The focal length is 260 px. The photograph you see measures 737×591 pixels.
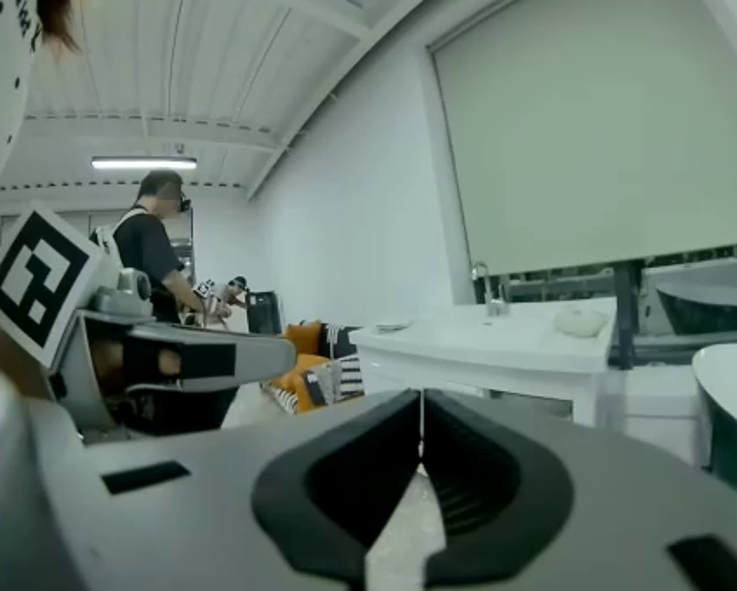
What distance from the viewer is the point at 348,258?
6.939 ft

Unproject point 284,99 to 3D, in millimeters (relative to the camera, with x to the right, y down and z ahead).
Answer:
(-942, -1916, 2218)

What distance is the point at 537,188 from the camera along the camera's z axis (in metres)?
0.98

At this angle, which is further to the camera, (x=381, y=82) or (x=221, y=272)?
(x=221, y=272)

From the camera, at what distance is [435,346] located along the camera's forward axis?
2.620 feet

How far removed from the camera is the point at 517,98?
0.94 m

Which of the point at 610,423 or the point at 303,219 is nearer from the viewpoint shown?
the point at 610,423

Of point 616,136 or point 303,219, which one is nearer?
point 616,136

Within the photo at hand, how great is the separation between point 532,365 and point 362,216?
1.59m

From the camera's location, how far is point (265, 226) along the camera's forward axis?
4121 mm

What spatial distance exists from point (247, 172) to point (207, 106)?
1.79 meters

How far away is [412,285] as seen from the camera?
5.116ft

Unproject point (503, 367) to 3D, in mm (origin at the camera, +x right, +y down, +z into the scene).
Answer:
(359, 209, 653)

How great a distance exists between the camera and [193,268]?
159.93 inches

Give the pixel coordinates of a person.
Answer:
(150, 244)

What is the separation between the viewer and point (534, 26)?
0.73m

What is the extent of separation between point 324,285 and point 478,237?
1629 millimetres

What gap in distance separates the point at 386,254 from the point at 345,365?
74.5 cm
